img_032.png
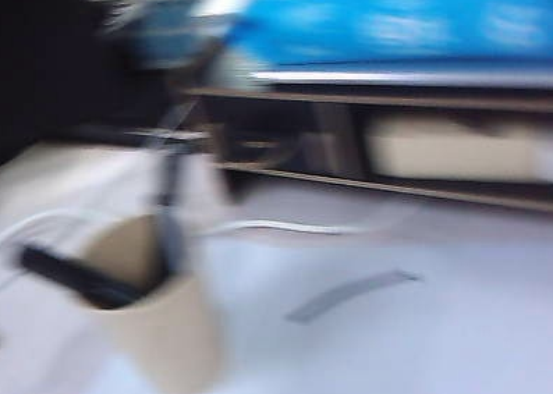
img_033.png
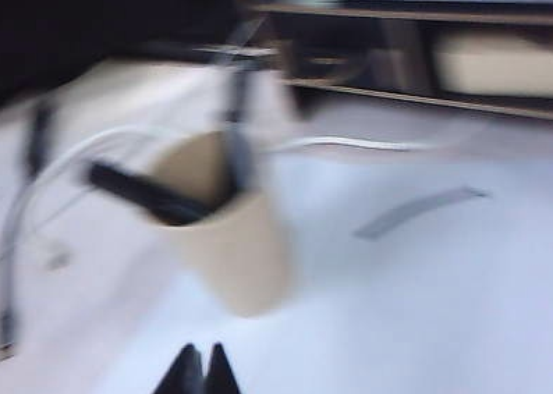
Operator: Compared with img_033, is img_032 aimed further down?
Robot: no
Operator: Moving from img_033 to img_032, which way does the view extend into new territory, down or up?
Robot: up
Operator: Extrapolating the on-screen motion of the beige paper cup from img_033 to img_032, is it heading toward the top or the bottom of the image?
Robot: the bottom
